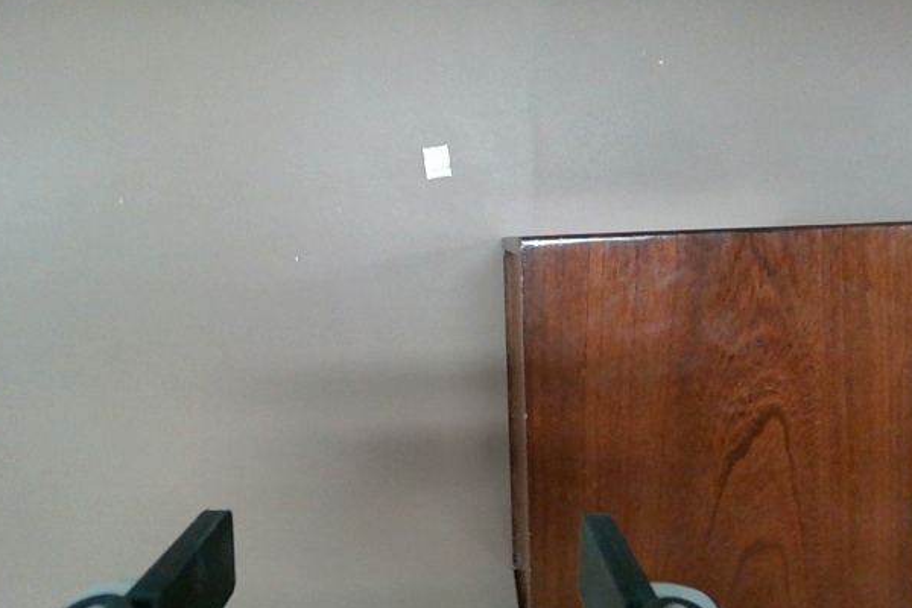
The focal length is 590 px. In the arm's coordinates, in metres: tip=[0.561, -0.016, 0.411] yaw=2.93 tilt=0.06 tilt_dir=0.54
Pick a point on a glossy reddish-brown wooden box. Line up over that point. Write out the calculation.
Glossy reddish-brown wooden box: at (719, 388)
Spot straight below the gripper: (454, 311)
Offset right in the picture ≈ 0.173 m
Offset up in the picture ≈ -0.021 m
Picture right, in the arm's axes = (cos(yaw), sin(yaw)) = (cos(2.93), sin(2.93)) = (-0.978, 0.210)
Picture up, in the arm's axes = (-sin(yaw), cos(yaw)) = (-0.210, -0.978)
Move = offset right × picture right + offset up × picture up = 0.173 × (-0.978, 0.210) + (-0.021) × (-0.210, -0.978) = (-0.165, 0.057) m
Goal = tip + move = (0.561, -0.016) + (-0.165, 0.057) = (0.396, 0.041) m
Distance to move = √((-0.165)² + 0.057²) = 0.175 m
Lined up to begin with (within 0.02 m)? 0.175 ≥ 0.02, so no
